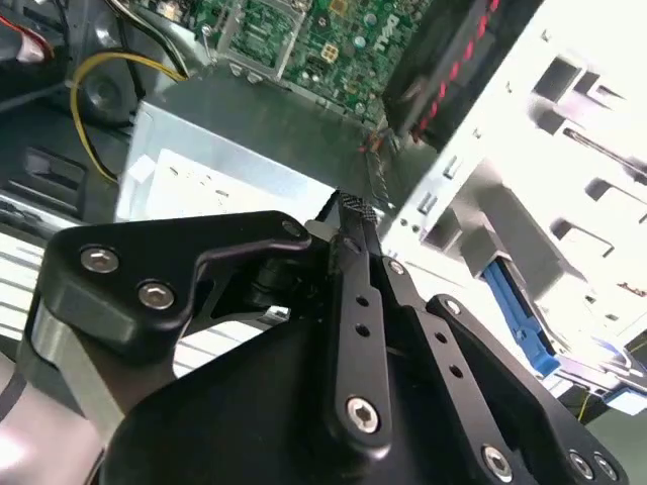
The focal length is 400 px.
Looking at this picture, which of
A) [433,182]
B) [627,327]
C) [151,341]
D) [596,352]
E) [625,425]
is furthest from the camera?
[625,425]

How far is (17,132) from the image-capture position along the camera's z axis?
0.280m

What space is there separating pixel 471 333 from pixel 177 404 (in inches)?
2.99

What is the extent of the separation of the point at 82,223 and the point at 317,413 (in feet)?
0.695

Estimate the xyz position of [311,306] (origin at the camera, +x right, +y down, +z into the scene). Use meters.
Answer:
(-0.003, 0.018, 0.107)

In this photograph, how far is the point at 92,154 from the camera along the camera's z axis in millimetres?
290

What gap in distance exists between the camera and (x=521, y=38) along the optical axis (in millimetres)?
157

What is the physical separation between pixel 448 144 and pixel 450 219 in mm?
198

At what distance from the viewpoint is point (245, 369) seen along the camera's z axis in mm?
72

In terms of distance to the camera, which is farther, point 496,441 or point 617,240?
point 617,240

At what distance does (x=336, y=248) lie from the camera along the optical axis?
0.379 feet

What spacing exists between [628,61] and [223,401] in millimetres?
398

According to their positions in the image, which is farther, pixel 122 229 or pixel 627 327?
pixel 627 327

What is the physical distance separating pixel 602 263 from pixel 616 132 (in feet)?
0.463

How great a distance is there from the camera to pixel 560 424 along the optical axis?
85mm

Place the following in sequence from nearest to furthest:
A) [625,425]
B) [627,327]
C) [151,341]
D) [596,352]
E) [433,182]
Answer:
[151,341] < [433,182] < [596,352] < [627,327] < [625,425]

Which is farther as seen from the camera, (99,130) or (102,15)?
(99,130)

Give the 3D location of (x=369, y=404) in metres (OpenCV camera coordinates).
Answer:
(0.008, 0.027, 0.066)

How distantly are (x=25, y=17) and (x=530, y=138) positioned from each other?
414 mm

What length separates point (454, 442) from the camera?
69 mm

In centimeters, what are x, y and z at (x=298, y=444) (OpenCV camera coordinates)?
(-0.4, 3.2, 6.3)

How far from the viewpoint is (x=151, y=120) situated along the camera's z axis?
0.649 feet

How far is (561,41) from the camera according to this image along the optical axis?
0.157 metres
